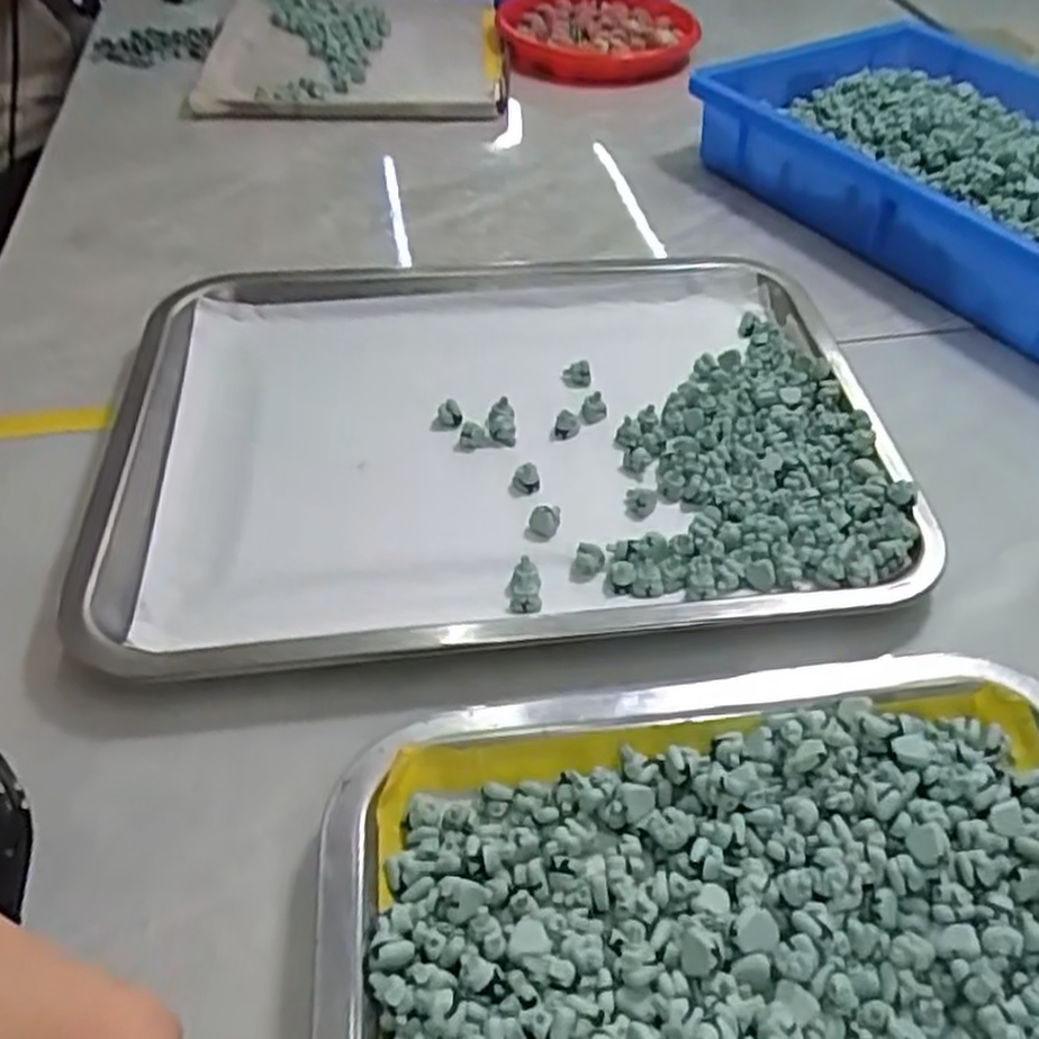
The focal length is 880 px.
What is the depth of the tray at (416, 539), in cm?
41.4
